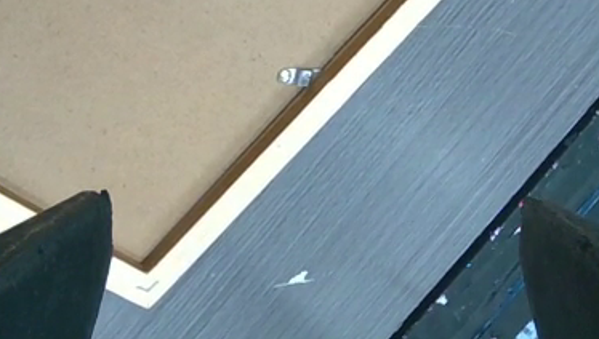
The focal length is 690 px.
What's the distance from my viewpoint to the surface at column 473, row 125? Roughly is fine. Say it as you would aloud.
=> Three hundred ninety-four millimetres.
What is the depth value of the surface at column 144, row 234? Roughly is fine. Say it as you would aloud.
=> Three hundred thirteen millimetres.
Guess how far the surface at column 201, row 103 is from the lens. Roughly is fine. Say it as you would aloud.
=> Two hundred ninety-four millimetres.
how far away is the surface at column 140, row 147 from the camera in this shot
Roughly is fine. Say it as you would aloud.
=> Two hundred ninety-one millimetres.
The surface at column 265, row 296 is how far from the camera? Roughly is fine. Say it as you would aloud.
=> Three hundred eighty-three millimetres.
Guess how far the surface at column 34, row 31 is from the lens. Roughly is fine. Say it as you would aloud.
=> Two hundred forty-nine millimetres.
